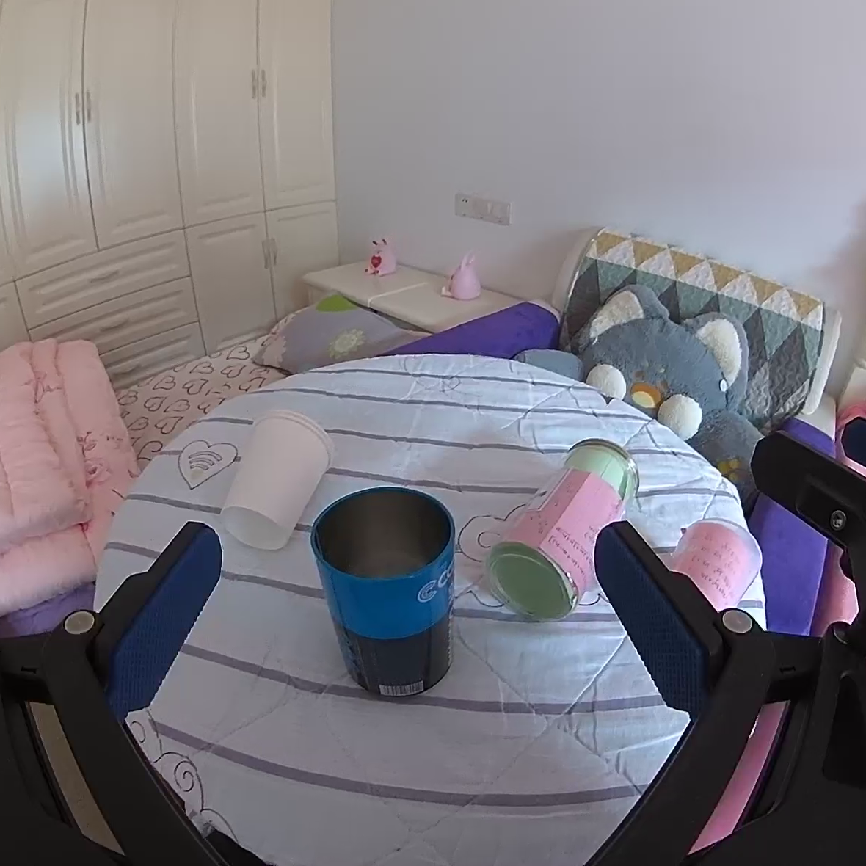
Q: What does the white paper cup at (286, 456) measure across? Use a full sentence.
A: To grasp the white paper cup at (286, 456), the gripper must open about 60 millimeters.
Q: Is it the grey plush cat or the white nightstand that's closer to the camera? Use a full sentence.
A: Between the grey plush cat and the white nightstand, the one that comes first in depth is the grey plush cat.
Q: Could you check which is nearer to the camera, the striped cloth or the white paper cup at (286, 456)? Use a full sentence.
A: Of the striped cloth and the white paper cup at (286, 456), the one in front from the camera's view is the striped cloth.
